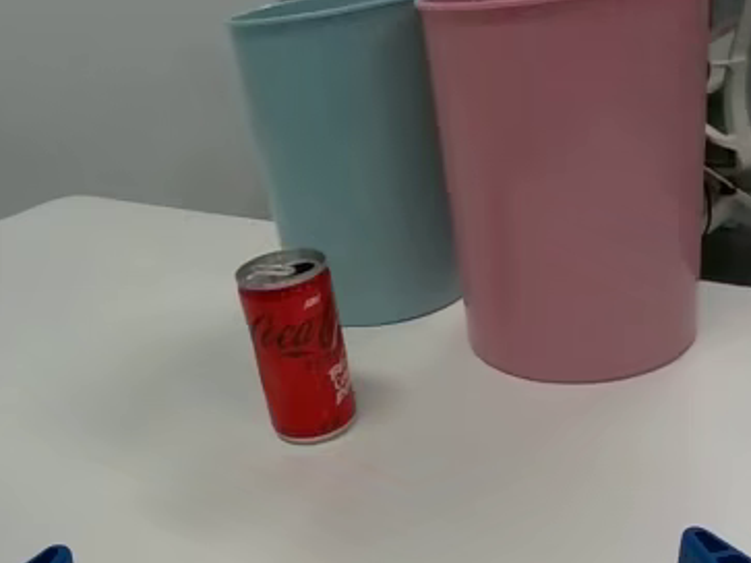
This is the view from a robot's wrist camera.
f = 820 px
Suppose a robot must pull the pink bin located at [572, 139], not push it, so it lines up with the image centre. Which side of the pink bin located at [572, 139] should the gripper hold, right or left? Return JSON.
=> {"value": "left"}
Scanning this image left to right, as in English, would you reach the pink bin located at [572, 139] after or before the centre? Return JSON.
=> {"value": "after"}
